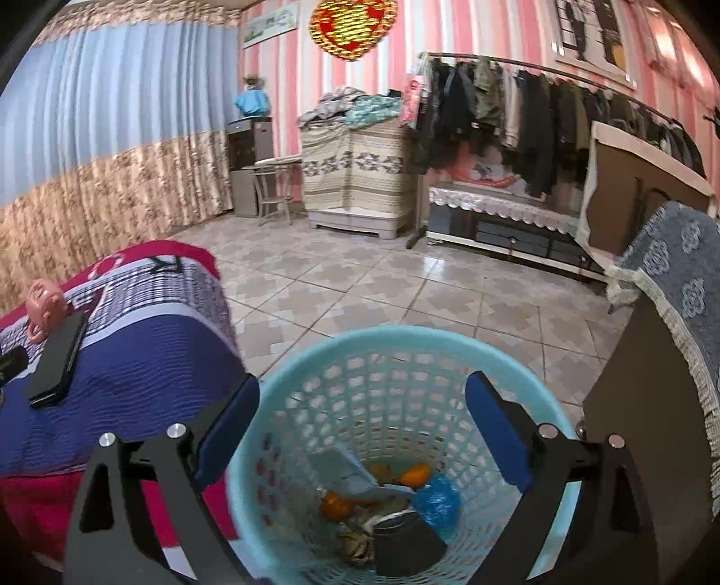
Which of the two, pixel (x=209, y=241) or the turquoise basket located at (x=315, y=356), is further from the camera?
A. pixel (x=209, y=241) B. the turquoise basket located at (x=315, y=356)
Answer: A
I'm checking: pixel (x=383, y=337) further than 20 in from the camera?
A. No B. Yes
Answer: A
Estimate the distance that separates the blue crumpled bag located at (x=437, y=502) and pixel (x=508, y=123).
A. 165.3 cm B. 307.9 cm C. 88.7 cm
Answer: A
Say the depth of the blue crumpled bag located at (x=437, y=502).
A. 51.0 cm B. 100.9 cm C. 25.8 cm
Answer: C
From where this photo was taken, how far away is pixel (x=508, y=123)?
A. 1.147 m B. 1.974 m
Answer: A
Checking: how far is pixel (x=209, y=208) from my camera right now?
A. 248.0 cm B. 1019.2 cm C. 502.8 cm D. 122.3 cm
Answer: A
